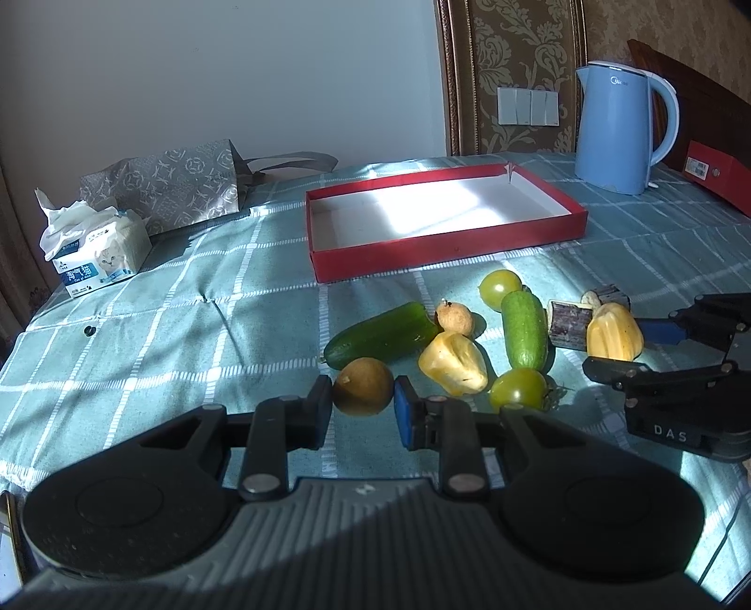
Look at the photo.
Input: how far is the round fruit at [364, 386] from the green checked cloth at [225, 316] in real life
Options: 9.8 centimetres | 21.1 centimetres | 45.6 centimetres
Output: 21.1 centimetres
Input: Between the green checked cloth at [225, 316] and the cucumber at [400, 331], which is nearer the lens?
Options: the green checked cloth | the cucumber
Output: the cucumber
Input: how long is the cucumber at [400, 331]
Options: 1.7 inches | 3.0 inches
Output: 3.0 inches
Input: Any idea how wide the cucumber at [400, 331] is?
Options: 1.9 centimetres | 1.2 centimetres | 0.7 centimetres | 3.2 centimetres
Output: 3.2 centimetres
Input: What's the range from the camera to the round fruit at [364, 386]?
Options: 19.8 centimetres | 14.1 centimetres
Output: 14.1 centimetres
